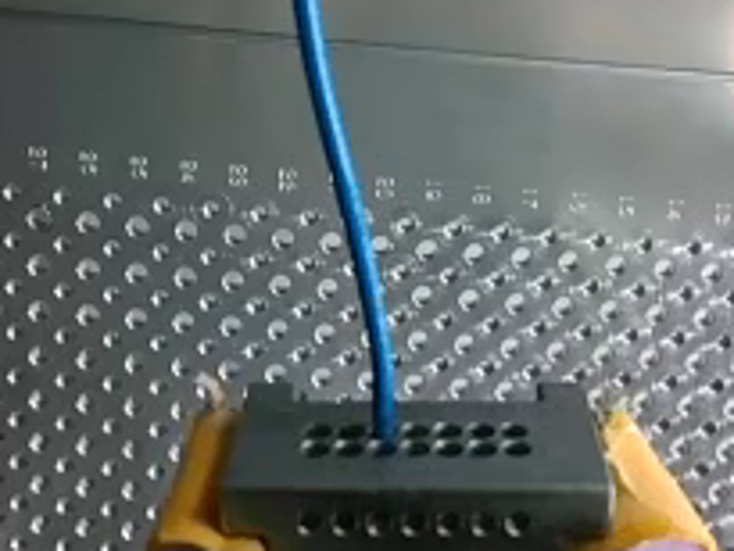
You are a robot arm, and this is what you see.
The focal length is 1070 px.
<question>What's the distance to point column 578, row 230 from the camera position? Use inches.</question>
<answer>~17.5in</answer>
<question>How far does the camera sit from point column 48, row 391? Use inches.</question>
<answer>~18.4in</answer>
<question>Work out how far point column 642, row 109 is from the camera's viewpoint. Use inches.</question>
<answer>~16.9in</answer>
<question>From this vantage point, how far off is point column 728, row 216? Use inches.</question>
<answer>~17.3in</answer>
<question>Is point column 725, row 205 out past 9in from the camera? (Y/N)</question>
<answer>Y</answer>
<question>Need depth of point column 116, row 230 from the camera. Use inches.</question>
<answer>~17.6in</answer>
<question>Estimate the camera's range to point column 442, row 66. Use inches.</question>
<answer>~16.7in</answer>
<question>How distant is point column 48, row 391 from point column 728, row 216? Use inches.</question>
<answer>~11.7in</answer>
